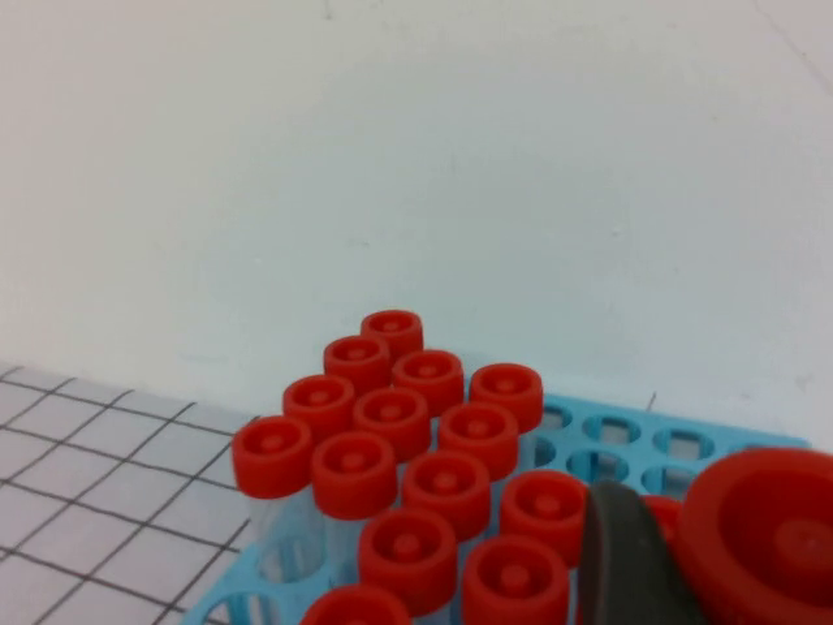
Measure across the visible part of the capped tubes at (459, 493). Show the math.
Real size ≈ 2.8 cm
Edges: (412, 463), (488, 512)
Size in pixels = √((488 - 412)² + (512 - 463)²) = 90 px
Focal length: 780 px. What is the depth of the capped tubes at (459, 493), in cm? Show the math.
Distance from the camera = focal length · real size / size in pixels = 780 · 2.8 / 90 = 24.3 cm
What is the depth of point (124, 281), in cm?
47.2
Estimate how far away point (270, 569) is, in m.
0.286
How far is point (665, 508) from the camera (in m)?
0.229
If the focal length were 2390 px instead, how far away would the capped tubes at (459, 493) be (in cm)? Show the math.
Distance from the camera = focal length · real size / size in pixels = 2390 · 2.8 / 90 = 74.4 cm
